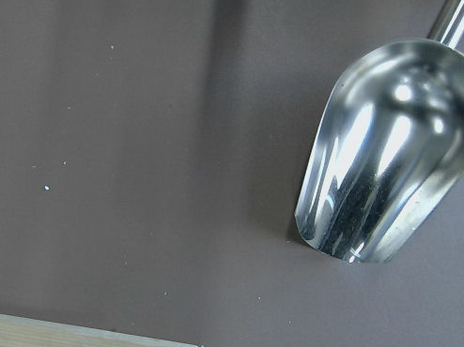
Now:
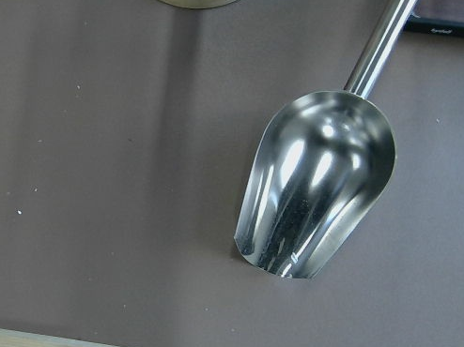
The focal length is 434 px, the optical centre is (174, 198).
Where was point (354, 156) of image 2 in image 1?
[436, 120]
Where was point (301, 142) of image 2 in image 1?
[372, 106]
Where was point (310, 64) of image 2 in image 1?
[378, 18]
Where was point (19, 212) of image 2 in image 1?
[46, 188]
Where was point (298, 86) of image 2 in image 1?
[366, 40]
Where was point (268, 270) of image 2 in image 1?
[331, 254]
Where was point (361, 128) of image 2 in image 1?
[445, 86]
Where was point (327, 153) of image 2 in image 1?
[402, 118]
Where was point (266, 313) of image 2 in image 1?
[328, 303]
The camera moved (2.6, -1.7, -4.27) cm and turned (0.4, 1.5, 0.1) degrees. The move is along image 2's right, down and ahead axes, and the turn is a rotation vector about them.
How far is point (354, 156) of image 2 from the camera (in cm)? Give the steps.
Same point in image 1: (436, 120)
Lens distortion: small
Corrected for the turn = (436, 120) rotated by (-0.4, -1.5, -0.1) degrees = (420, 124)
Shift in x = 420 - 354 = 66 px
Pixels from centre = 420 - 174 = 246 px
Depth = (focal length * move right - pixels from centre * move ahead) / shift = (434 * 2.6 - 246 * (-4.27)) / 66 = (1128.4 - (-1050.42)) / 66 = 2178.82 / 66 = 33.0 cm
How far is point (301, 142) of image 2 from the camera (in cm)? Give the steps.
Same point in image 1: (372, 106)
Lens distortion: small
Corrected for the turn = (372, 106) rotated by (-0.4, -1.5, -0.1) degrees = (358, 110)
Shift in x = 358 - 301 = 57 px
Pixels from centre = 358 - 174 = 184 px
Depth = (focal length * move right - pixels from centre * move ahead) / shift = (434 * 2.6 - 184 * (-4.27)) / 57 = (1128.4 - (-785.68)) / 57 = 1914.08 / 57 = 33.6 cm
